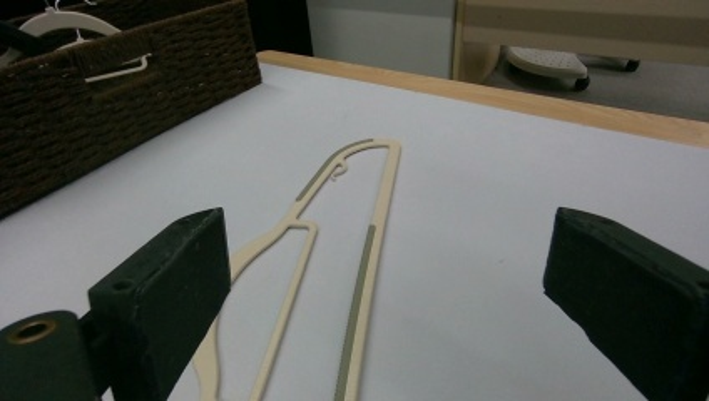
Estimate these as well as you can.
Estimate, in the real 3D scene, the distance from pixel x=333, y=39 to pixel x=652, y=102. 1.408 meters
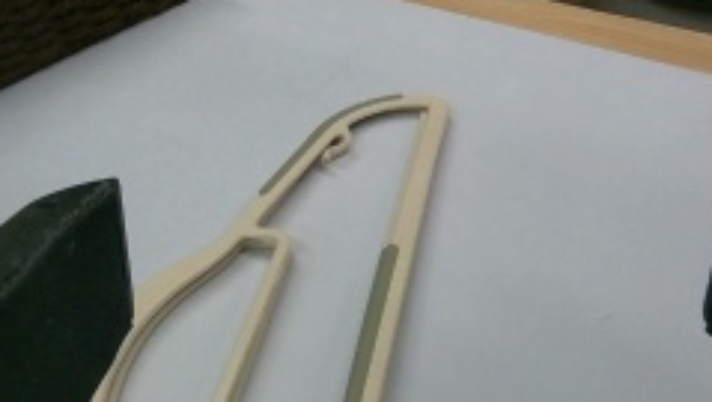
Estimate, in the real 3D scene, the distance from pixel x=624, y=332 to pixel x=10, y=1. 0.434 meters
